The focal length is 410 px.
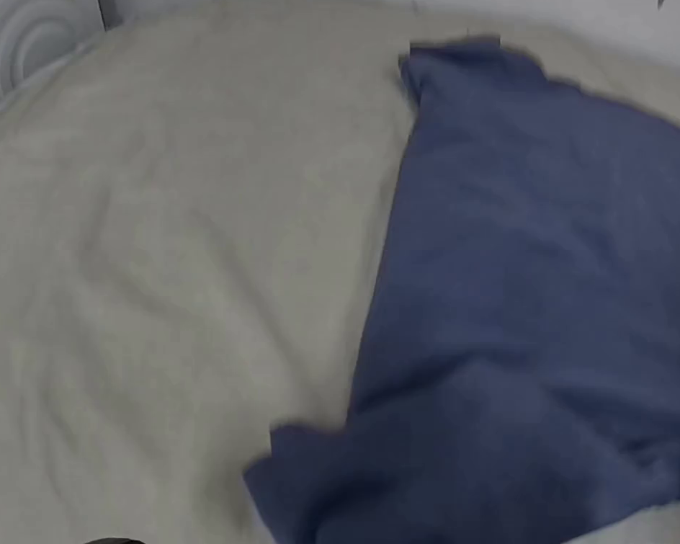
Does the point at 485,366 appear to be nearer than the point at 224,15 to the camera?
Yes

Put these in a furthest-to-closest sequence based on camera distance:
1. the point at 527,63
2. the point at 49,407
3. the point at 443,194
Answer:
the point at 527,63 → the point at 443,194 → the point at 49,407

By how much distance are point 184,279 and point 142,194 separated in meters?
0.113

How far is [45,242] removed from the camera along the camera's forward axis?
11.01 inches

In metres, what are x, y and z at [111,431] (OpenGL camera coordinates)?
(-0.117, -0.074, -0.176)

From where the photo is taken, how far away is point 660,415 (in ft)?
0.525

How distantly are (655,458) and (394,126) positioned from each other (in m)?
0.322

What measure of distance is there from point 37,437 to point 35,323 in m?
0.083

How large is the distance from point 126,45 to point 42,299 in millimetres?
679

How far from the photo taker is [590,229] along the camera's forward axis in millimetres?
256

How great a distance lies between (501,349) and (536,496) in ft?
0.244

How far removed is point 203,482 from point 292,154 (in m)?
0.252

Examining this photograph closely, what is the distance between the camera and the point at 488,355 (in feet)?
0.596

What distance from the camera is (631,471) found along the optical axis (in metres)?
0.129

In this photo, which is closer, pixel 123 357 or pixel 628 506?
pixel 628 506

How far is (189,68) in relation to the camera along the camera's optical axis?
1.670ft

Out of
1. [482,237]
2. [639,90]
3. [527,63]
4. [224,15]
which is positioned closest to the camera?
[482,237]

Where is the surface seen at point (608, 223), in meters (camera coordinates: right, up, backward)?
(0.198, 0.044, -0.264)

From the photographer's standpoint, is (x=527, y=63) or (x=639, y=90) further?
(x=639, y=90)

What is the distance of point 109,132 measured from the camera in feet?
1.294

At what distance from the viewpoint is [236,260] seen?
24.9cm

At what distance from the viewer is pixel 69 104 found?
483 mm

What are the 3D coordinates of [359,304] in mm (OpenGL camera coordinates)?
(11, -17, -222)
